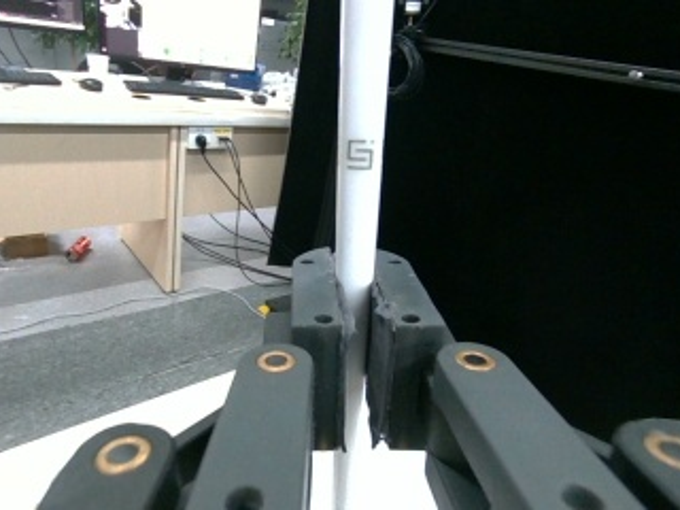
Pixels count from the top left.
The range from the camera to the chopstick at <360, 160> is 8.7 cm.
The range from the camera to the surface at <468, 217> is 137.0 cm.
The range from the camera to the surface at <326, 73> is 146.1 cm.
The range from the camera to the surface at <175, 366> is 147.1 cm.
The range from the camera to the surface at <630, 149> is 107.2 cm.
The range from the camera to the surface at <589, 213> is 114.5 cm.
